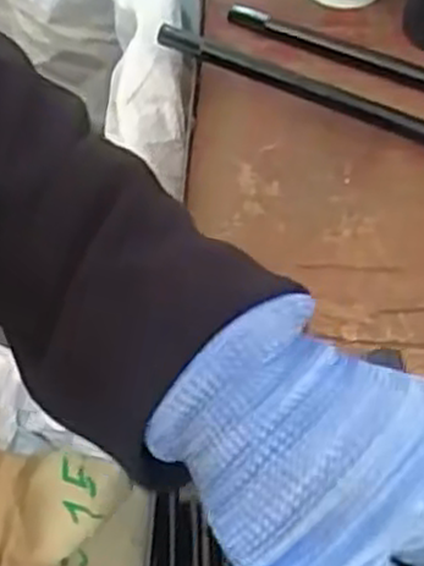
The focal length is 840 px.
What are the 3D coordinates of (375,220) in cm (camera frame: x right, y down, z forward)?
(8.7, -3.2, 46.2)

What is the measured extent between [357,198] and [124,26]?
22.2 cm

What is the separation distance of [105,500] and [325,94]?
0.291 meters

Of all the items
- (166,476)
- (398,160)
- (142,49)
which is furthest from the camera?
(142,49)

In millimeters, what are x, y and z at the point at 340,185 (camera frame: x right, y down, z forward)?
(70, -53, 477)

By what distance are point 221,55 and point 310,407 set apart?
356 mm

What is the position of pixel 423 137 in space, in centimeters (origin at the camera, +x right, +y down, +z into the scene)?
(12.1, -8.2, 50.2)

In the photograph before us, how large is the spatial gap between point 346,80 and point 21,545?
1.233 feet

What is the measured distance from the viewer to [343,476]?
19.0cm

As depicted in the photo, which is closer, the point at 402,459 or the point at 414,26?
the point at 402,459

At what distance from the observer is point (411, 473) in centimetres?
18.8

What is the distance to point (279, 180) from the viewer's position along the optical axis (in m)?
0.483

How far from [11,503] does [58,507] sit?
36mm

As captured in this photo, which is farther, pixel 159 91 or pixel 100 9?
pixel 100 9

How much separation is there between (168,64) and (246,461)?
0.387 m

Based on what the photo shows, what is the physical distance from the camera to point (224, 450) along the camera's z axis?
0.204m

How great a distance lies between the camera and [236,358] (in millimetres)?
210

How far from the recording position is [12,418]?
463mm

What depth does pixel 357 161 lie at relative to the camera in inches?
19.33

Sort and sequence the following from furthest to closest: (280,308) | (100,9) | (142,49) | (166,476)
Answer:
(100,9), (142,49), (166,476), (280,308)

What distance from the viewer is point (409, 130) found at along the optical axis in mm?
505

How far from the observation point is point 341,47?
0.555 meters

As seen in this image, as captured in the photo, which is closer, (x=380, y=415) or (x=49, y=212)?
(x=380, y=415)
